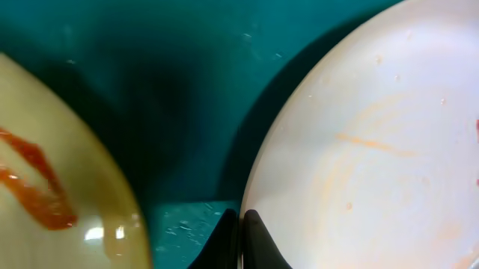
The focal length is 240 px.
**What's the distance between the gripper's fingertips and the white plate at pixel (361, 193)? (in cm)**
7.0

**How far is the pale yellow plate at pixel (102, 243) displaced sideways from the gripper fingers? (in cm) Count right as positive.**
-5.5

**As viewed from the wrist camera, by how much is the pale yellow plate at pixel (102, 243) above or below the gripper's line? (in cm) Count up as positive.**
-0.9

